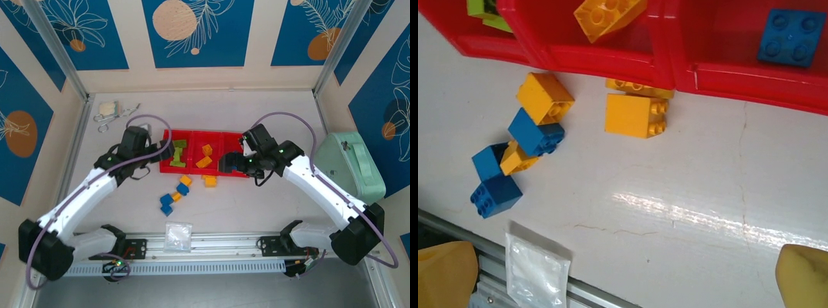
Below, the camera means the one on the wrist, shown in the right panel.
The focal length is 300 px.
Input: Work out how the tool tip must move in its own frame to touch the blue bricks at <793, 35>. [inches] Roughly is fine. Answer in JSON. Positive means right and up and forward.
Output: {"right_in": 4, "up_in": 2, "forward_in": 5}
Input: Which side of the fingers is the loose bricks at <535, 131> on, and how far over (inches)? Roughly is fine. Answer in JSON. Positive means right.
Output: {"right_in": -3}
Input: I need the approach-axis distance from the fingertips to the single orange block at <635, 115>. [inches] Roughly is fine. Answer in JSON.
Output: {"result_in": 6}
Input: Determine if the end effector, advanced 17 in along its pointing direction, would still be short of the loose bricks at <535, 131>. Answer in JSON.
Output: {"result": false}
